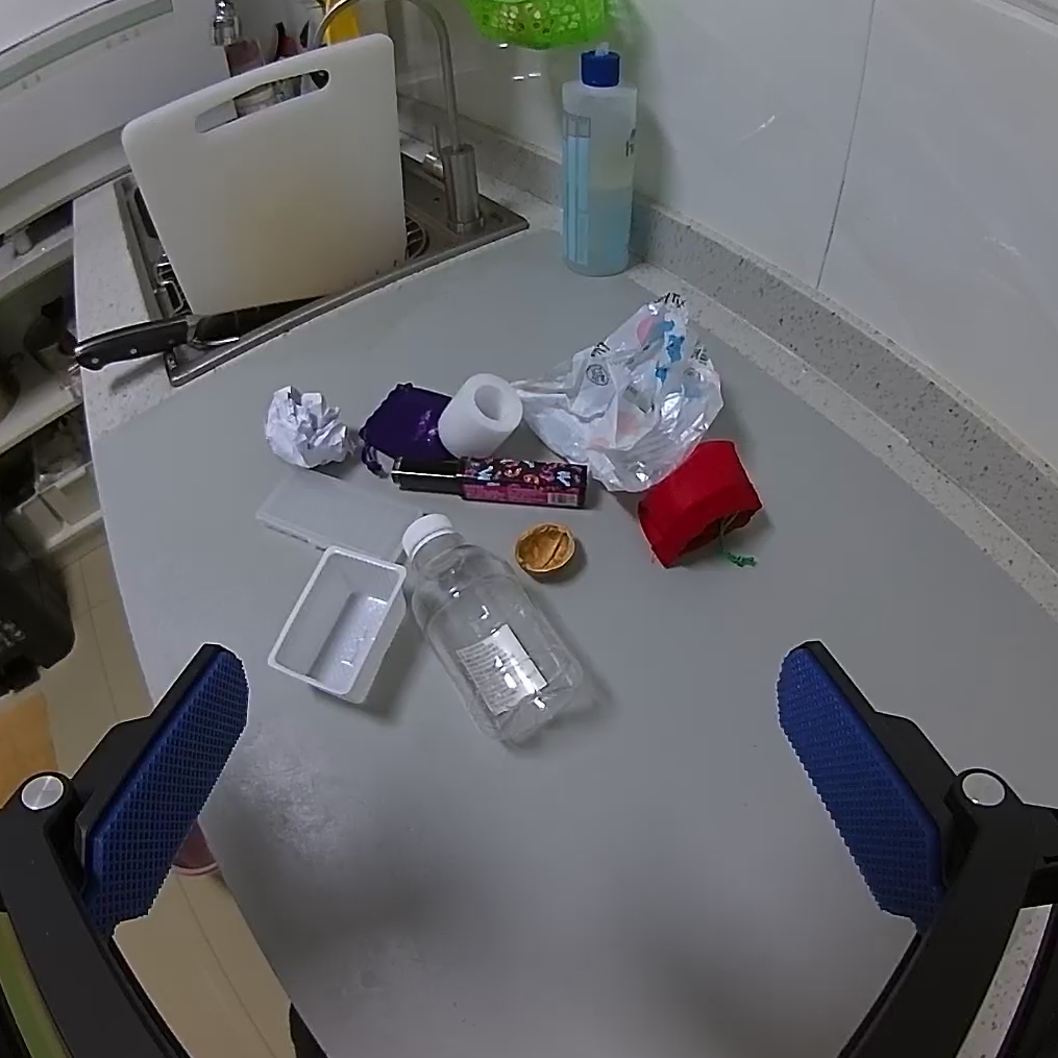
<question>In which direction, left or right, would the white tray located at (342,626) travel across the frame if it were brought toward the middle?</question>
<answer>right</answer>
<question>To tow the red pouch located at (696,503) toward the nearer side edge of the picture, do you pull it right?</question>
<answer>yes</answer>
